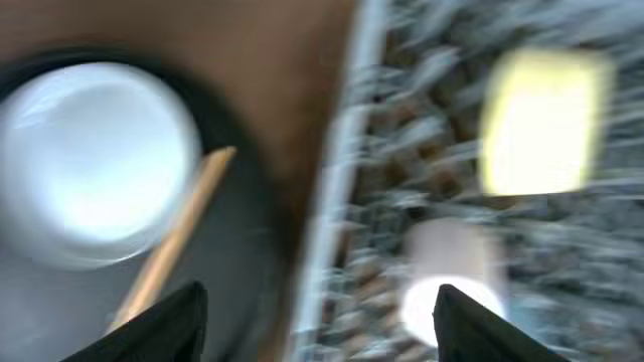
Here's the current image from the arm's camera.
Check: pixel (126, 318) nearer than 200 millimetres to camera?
No.

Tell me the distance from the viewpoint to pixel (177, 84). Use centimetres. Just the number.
33.0

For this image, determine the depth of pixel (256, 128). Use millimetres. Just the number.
334

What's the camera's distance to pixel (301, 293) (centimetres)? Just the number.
31.9

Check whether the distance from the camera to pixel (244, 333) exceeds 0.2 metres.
Yes.

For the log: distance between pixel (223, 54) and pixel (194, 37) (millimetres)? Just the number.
35

